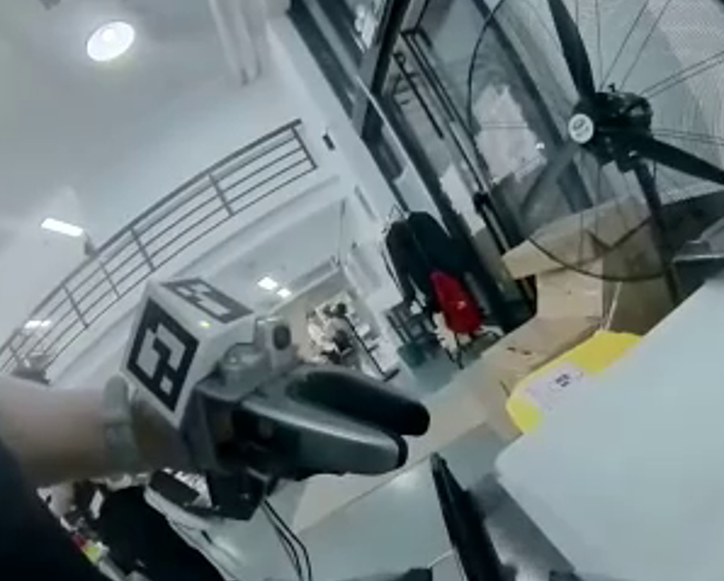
Operator: Of pixel column 253, row 343 and pixel column 222, row 139, which sits deeper in the scene?
Robot: Pixel column 222, row 139.
Operator: Please report how much more distance separates the camera from pixel column 304, row 132 than from pixel column 263, row 470. A rough figure will do.
Robot: 4.8 m.
Operator: please estimate depth for pixel column 574, row 309
A rough figure will do.
Robot: 1.3 m.
Operator: which one closer to camera, pixel column 708, row 86 or pixel column 406, row 346?
Robot: Pixel column 708, row 86.
